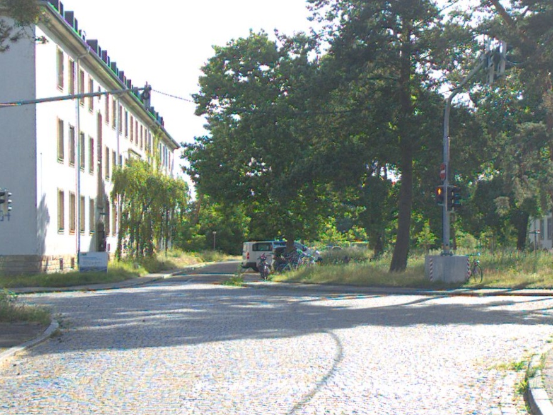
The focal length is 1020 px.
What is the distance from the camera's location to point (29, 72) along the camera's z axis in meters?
47.7

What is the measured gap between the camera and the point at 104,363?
13657mm

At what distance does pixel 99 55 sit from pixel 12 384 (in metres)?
59.3

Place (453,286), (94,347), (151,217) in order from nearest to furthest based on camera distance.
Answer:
(94,347) → (453,286) → (151,217)

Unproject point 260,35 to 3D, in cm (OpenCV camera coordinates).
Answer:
(-90, -921, 5751)

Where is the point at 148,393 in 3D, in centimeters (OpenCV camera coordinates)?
(-135, 188, 1077)

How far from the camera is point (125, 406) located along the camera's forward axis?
984cm

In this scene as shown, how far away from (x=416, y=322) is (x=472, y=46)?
61.5 ft

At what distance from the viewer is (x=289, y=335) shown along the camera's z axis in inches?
680

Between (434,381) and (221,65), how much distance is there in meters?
48.1

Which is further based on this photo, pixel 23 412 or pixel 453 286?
pixel 453 286

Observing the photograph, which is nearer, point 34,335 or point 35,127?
point 34,335

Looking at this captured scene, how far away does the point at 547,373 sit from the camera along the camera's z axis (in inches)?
457

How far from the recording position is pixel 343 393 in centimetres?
1066

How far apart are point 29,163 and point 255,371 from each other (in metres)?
37.1

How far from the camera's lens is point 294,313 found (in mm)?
23066

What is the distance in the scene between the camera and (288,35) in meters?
44.3

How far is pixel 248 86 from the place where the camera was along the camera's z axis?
56396 mm

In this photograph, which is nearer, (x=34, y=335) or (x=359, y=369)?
(x=359, y=369)

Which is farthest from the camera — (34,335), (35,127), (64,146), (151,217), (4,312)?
(151,217)

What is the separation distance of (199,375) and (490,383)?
3.45 metres

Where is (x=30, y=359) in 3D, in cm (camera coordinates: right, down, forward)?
(-356, 211, 1488)

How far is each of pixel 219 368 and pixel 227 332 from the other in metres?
5.25
